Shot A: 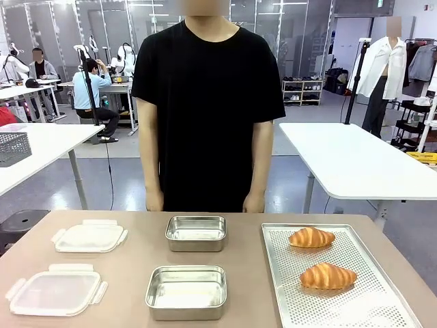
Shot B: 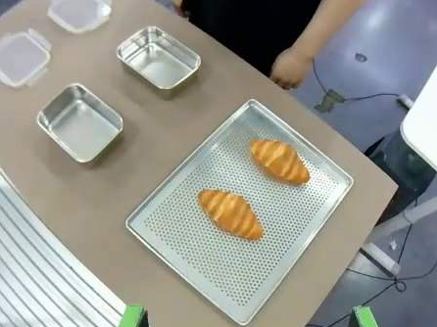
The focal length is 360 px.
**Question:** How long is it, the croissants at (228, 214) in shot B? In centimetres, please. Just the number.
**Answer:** 13.0

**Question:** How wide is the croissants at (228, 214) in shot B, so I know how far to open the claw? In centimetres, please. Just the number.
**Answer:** 7.3

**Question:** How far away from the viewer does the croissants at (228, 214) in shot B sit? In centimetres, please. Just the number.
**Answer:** 66.8

